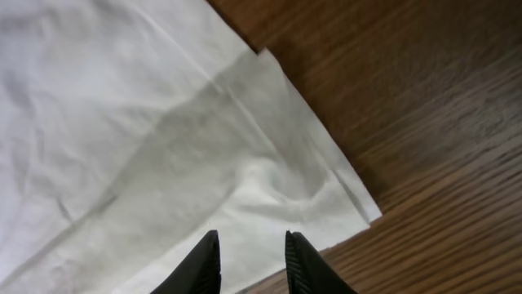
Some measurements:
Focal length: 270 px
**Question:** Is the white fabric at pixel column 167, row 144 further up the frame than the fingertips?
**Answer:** yes

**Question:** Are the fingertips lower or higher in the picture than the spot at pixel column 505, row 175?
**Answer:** lower

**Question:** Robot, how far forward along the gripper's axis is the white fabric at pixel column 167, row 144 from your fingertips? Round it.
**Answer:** approx. 2in

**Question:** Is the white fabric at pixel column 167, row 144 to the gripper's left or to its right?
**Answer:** left

